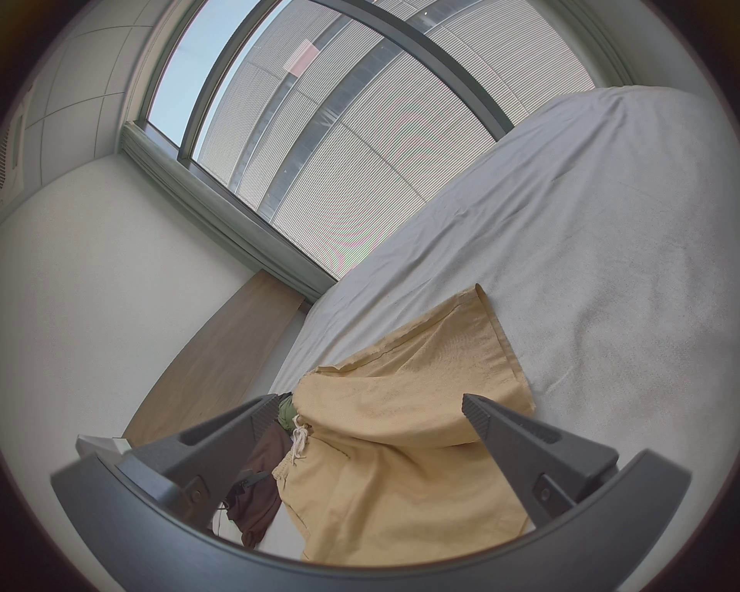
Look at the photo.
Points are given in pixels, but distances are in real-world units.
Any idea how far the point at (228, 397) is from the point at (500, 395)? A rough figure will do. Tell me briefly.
Roughly 43 inches.

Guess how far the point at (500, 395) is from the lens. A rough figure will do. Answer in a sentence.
The point at (500, 395) sits about 6 inches away.

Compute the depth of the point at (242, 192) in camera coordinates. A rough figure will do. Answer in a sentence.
I'd say 47 inches.

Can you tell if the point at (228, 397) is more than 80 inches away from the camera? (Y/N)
N.

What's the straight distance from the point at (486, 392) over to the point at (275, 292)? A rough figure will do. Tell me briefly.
Approximately 55 inches.

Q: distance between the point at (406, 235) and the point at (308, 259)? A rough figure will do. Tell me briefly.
Around 32 inches.

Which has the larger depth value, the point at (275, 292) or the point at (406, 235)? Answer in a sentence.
The point at (275, 292) is the more distant one.

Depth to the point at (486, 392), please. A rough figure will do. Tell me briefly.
Approximately 7 inches.

